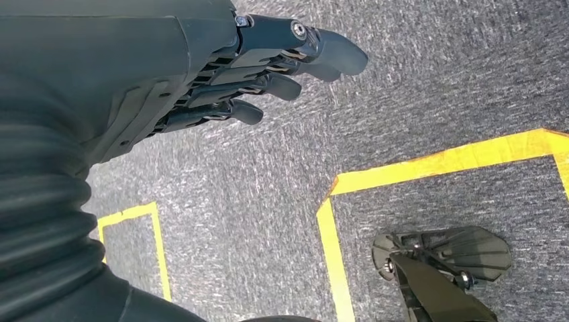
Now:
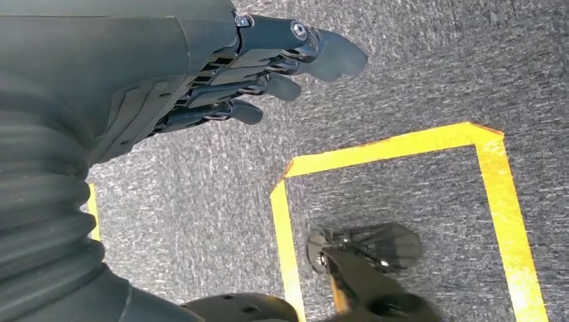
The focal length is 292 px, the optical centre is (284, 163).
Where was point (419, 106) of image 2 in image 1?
[477, 113]
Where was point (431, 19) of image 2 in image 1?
[486, 11]
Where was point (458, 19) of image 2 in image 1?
[522, 8]
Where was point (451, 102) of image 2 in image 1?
[518, 106]
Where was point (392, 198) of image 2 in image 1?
[451, 217]
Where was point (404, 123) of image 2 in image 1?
[459, 134]
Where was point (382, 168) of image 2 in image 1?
[437, 185]
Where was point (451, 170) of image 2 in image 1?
[523, 186]
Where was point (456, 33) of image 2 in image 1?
[520, 25]
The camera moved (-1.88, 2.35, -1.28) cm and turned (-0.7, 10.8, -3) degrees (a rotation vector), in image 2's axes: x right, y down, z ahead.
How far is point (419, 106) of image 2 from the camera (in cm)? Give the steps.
In image 1: (477, 113)
Lens distortion: small
With the camera's turn undone = (477, 113) rotated by (0.7, -10.8, 3) degrees = (408, 122)
Parallax in y = 122 - 106 = 16 px
Pixels from centre = 122 - 163 = -41 px
Depth = (focal length * move down - pixels from centre * move ahead) / parallax = (292 * 2.35 - (-41) * (-1.28)) / 16 = (686.2 - 52.48) / 16 = 633.72 / 16 = 39.6 cm
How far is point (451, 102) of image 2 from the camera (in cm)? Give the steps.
In image 1: (518, 106)
Lens distortion: small
With the camera's turn undone = (518, 106) rotated by (0.7, -10.8, 3) degrees = (441, 119)
Parallax in y = 119 - 102 = 17 px
Pixels from centre = 119 - 163 = -44 px
Depth = (focal length * move down - pixels from centre * move ahead) / parallax = (292 * 2.35 - (-44) * (-1.28)) / 17 = (686.2 - 56.32) / 17 = 629.88 / 17 = 37.1 cm
